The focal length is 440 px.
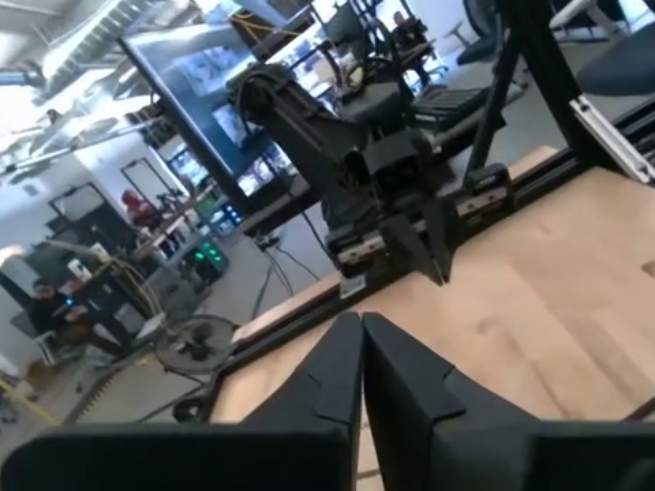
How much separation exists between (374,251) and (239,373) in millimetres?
474

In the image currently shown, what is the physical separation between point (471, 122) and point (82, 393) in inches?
187.88

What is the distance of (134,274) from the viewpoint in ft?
14.93

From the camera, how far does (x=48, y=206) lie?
487.6cm

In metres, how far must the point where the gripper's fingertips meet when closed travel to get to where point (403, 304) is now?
0.57

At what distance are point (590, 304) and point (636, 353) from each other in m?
0.08

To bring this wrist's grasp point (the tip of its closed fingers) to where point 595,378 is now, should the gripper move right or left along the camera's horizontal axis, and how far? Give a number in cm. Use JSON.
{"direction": "right", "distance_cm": 22.3}

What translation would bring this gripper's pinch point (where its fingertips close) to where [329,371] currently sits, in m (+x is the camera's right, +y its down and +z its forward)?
(-0.006, 0.001, -0.037)

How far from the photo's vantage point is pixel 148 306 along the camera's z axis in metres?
4.60

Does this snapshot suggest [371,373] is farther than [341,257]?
No

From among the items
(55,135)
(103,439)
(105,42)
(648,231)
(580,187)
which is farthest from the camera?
(55,135)

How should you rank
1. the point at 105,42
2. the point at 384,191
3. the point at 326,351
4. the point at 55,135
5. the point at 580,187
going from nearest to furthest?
the point at 326,351
the point at 384,191
the point at 580,187
the point at 105,42
the point at 55,135

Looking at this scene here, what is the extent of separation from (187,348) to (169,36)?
1.96m

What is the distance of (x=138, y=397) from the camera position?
3.47 meters

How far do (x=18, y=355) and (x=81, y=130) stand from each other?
264.3 centimetres

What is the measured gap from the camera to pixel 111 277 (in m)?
4.41

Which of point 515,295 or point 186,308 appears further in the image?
point 186,308

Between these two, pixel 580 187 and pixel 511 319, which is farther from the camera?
pixel 580 187

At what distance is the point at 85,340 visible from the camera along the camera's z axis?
442.2cm

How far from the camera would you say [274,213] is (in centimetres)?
118.3

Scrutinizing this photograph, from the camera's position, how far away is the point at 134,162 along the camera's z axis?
5.06 metres

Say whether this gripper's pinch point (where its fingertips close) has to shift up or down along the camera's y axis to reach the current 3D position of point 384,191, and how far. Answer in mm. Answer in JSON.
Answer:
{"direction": "up", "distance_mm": 72}

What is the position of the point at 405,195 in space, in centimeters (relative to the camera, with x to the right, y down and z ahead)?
(7.6, -4.8, 43.2)

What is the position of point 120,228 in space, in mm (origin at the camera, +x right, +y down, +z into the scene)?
(-2298, -191, 4822)

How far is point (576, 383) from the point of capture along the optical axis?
387 millimetres

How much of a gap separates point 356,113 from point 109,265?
14.845 feet

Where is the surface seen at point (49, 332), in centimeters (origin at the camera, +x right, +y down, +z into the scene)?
(-284.2, 88.5, 438.9)
